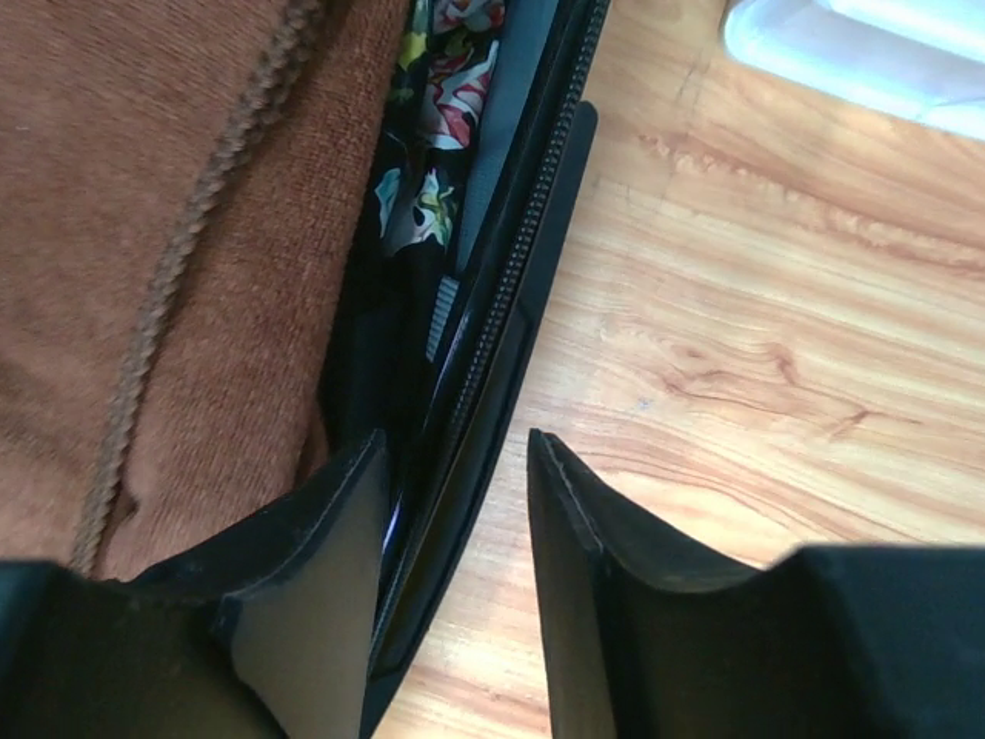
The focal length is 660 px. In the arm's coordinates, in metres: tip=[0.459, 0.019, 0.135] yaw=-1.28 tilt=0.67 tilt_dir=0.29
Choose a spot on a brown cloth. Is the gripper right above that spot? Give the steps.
Brown cloth: at (17, 119)
Going straight down, the gripper lands at: (433, 432)
Offset right in the picture ≈ -0.082 m
Offset up in the picture ≈ 0.071 m
Picture right, in the arm's axes = (cos(yaw), sin(yaw)) = (cos(-1.28), sin(-1.28)) = (0.287, -0.958)
Picture up, in the arm's axes = (-sin(yaw), cos(yaw)) = (0.958, 0.287)
Move = offset right × picture right + offset up × picture up = -0.082 × (0.287, -0.958) + 0.071 × (0.958, 0.287) = (0.044, 0.099) m
New position = tip + move = (0.459, 0.019) + (0.044, 0.099) = (0.503, 0.118) m
Length of the move = √(0.044² + 0.099²) = 0.108 m
Lined up (within 0.02 m)? 0.108 ≥ 0.02, so no
